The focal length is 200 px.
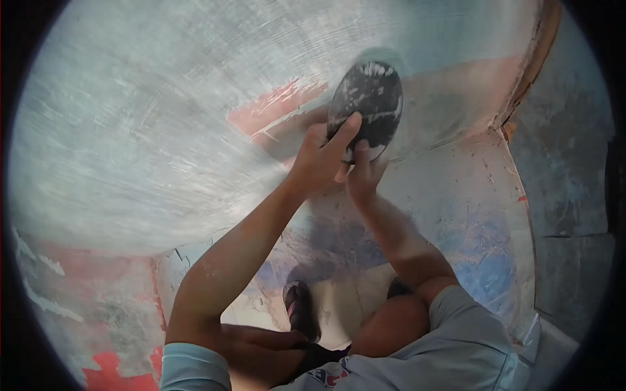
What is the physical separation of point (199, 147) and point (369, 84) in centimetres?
32.3

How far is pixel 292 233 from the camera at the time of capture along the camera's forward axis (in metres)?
0.724

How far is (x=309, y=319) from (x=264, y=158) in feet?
1.830

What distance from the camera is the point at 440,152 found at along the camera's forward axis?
58.2 cm

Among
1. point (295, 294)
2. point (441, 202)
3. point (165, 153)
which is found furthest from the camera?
point (295, 294)

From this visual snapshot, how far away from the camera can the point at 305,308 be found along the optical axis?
1.982ft

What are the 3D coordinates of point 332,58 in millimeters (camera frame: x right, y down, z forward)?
(26, -187, 249)

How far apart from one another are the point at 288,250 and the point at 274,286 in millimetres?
157

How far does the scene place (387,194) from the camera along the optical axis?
2.042 feet

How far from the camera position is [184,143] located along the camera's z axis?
0.313 metres

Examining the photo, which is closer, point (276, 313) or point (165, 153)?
point (165, 153)

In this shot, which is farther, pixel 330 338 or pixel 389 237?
pixel 330 338

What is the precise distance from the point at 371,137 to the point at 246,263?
0.247m

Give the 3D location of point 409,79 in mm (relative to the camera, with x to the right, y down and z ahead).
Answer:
(176, -201, 303)

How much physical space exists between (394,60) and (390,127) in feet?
0.387

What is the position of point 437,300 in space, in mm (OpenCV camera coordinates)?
(177, 164, 217)

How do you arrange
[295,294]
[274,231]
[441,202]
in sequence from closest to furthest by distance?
[274,231] < [441,202] < [295,294]

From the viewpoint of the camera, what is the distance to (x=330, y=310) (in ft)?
1.959

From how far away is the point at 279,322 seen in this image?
644 mm

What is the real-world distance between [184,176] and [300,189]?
0.327 meters

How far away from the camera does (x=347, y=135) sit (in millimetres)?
251

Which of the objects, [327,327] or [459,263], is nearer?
[459,263]

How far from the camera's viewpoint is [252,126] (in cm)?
34.2
